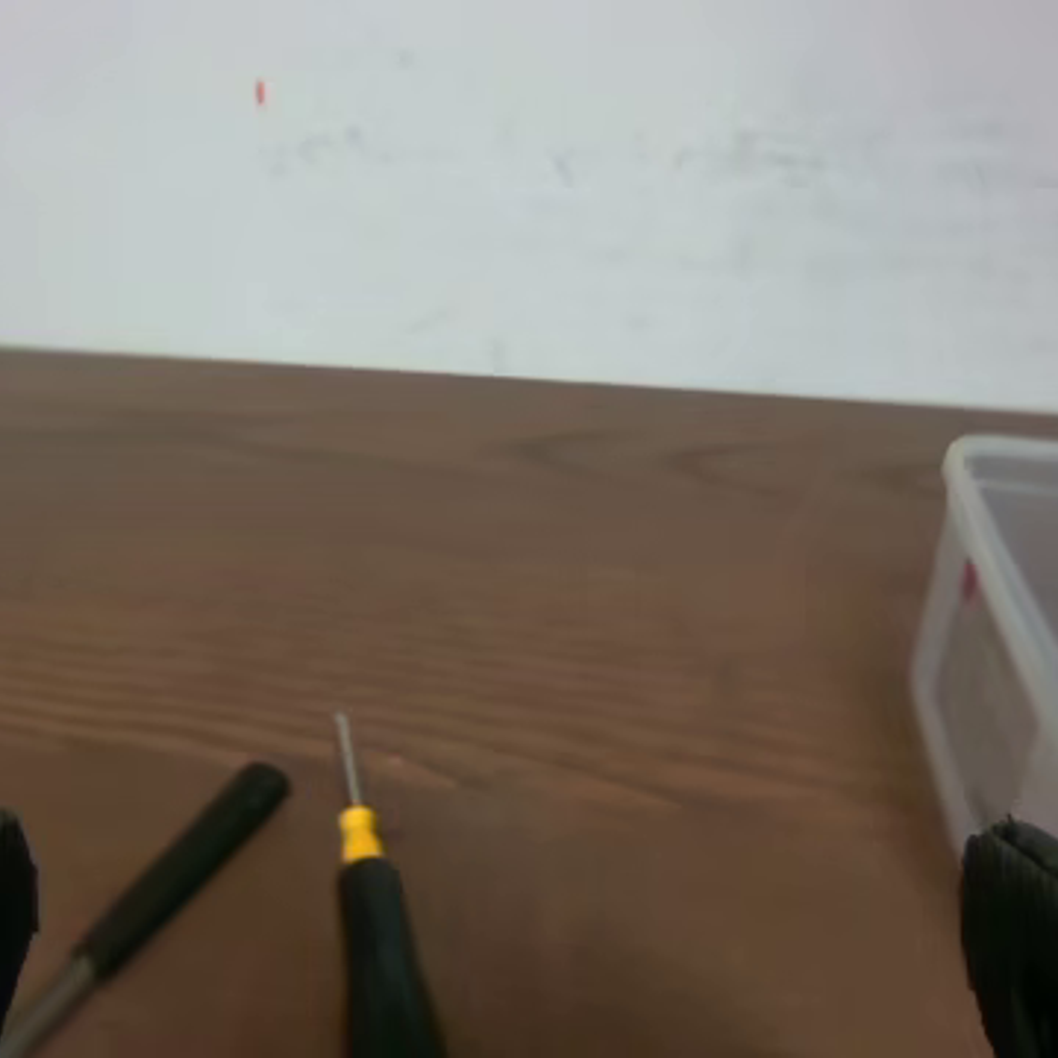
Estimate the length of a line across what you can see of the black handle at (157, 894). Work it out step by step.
Physical span ≈ 7.7 cm
Edge pixels: (92, 962), (276, 771)
Apparent span = sqrt((276 - 92)^2 + (962 - 771)^2) = 265 px
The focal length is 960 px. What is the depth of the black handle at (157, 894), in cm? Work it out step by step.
Depth = focal length * physical span / apparent span = 960 * 7.7 / 265 = 27.9 cm
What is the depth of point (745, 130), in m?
0.514
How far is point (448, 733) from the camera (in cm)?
34.4
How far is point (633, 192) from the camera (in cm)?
53.7
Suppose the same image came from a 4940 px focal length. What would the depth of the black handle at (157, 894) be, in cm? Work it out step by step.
Depth = focal length * physical span / apparent span = 4940 * 7.7 / 265 = 143.5 cm
